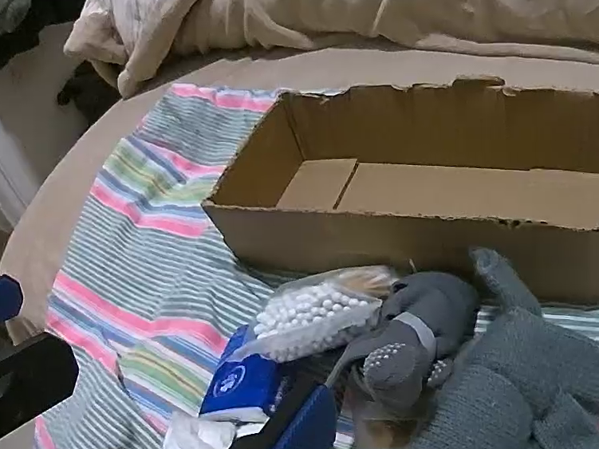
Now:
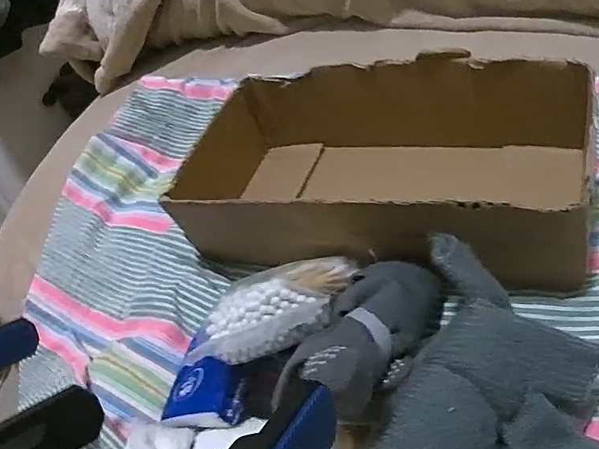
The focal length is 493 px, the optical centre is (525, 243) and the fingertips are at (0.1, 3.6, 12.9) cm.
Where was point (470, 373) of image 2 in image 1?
[509, 374]
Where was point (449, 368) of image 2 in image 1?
[491, 368]
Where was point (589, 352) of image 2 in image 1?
out of view
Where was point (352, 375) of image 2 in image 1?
[411, 371]
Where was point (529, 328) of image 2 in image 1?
[561, 336]
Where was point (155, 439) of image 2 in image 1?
[199, 431]
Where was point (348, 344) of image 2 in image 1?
[406, 342]
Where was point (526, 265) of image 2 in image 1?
[553, 279]
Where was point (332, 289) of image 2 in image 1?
[379, 295]
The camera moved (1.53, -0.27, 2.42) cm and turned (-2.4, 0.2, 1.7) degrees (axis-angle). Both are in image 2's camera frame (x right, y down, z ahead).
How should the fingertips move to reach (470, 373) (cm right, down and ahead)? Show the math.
In image 1: (509, 374)
Lens distortion: small
Corrected for the turn = (509, 374) rotated by (2.4, -0.2, -1.7) degrees = (511, 353)
Parallax in x = 511 − 470 = 41 px
Pixels from centre = 511 − 525 = -14 px
Depth = (focal length × move right − pixels from centre × move ahead) ÷ parallax = (493 × 1.53 − (-14) × 2.42) ÷ 41 = (754.29 − (-33.88)) ÷ 41 = 788.17 ÷ 41 = 19.2 cm
Right of the camera = (x − centre x) × depth ÷ focal length = (470 − 525) × 19.2 ÷ 493 = -2.1 cm
Down from the camera = (y − centre y) × depth ÷ focal length = (373 − 243) × 19.2 ÷ 493 = 5.1 cm
From the fingertips = (right, down, depth) − fingertips = (-2.1, 5.1, 19.2) − (0.1, 3.6, 12.9) = (-2.2, 1.5, 6.3) cm
Between the fingers? no
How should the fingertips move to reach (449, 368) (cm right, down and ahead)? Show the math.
In image 1: (491, 368)
Lens distortion: small
Corrected for the turn = (491, 368) rotated by (2.4, -0.2, -1.7) degrees = (493, 347)
Parallax in x = 493 − 449 = 44 px
Pixels from centre = 493 − 525 = -32 px
Depth = (focal length × move right − pixels from centre × move ahead) ÷ parallax = (493 × 1.53 − (-32) × 2.42) ÷ 44 = (754.29 − (-77.44)) ÷ 44 = 831.73 ÷ 44 = 18.9 cm
Right of the camera = (x − centre x) × depth ÷ focal length = (449 − 525) × 18.9 ÷ 493 = -2.9 cm
Down from the camera = (y − centre y) × depth ÷ focal length = (368 − 243) × 18.9 ÷ 493 = 4.8 cm
From the fingertips = (right, down, depth) − fingertips = (-2.9, 4.8, 18.9) − (0.1, 3.6, 12.9) = (-3.0, 1.2, 6.0) cm
Between the fingers? no
